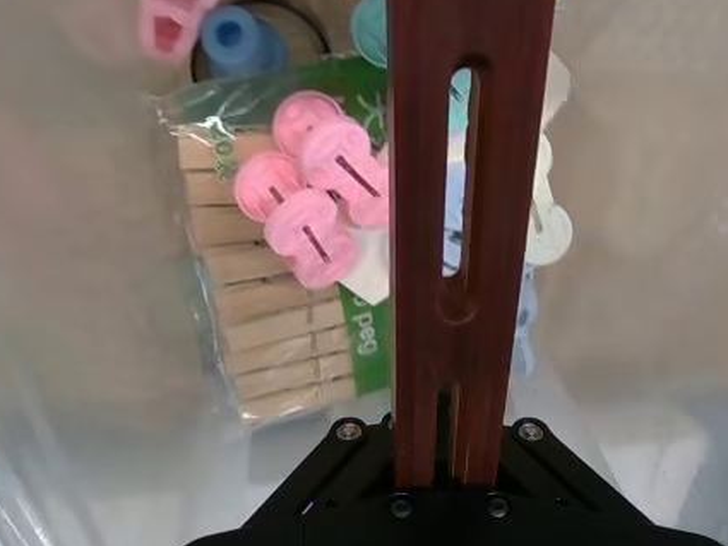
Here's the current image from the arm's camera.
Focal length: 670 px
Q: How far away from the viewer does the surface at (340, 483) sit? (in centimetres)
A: 13.6
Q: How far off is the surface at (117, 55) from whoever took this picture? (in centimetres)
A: 29.0
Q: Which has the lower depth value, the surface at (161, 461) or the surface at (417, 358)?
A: surface at (417, 358)
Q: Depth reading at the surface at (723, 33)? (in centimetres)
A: 33.1
